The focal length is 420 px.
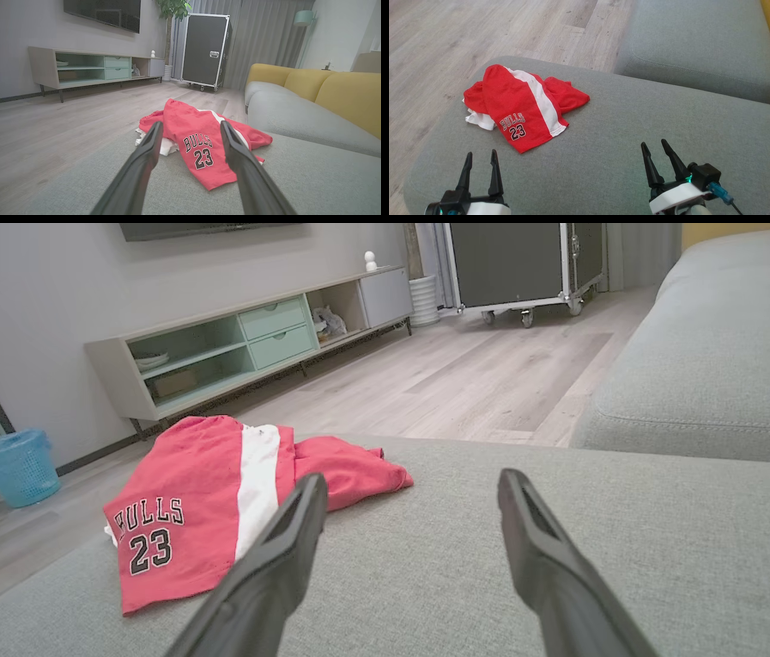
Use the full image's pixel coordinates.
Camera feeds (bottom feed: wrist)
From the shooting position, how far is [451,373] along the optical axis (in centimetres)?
205.8

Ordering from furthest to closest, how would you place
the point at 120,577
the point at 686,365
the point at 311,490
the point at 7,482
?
the point at 7,482 → the point at 686,365 → the point at 120,577 → the point at 311,490

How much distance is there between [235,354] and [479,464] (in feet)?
6.765

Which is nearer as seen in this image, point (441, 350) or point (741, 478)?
point (741, 478)

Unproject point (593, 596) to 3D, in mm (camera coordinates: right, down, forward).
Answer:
(34, 26, 67)

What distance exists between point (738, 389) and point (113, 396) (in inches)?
87.87

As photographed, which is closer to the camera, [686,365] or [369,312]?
[686,365]

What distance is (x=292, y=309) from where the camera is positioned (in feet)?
7.653

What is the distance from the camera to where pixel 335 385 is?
7.607ft

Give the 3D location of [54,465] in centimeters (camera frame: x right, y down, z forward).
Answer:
(-143.3, 11.5, 188.4)

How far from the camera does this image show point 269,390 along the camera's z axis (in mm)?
2520

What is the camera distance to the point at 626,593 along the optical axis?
0.225 metres

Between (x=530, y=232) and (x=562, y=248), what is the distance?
20.3cm

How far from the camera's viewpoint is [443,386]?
6.192ft

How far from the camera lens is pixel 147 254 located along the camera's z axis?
2.073 meters

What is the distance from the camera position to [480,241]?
2514 millimetres

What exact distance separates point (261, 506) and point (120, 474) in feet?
5.597

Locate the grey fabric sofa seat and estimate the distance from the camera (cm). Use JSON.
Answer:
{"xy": [672, 589], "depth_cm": 22.0}
